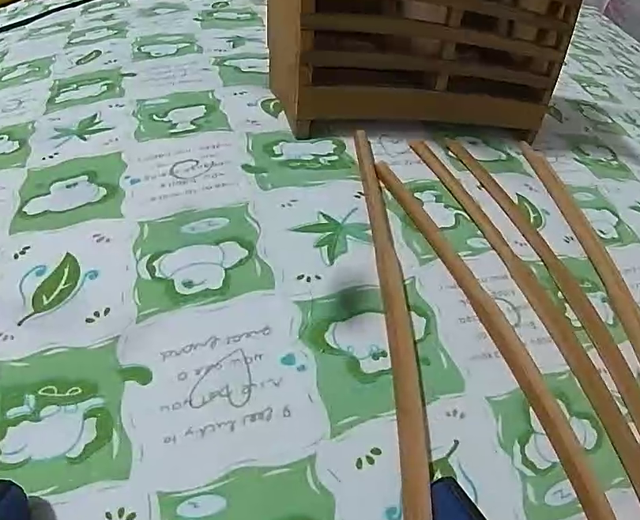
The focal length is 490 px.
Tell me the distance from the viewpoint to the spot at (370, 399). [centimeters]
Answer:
Around 13 cm
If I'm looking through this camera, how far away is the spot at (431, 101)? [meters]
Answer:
Around 0.22 m
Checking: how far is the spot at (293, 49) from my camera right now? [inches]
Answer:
Around 8 in
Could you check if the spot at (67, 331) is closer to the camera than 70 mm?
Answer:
No
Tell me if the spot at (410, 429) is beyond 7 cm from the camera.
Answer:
Yes
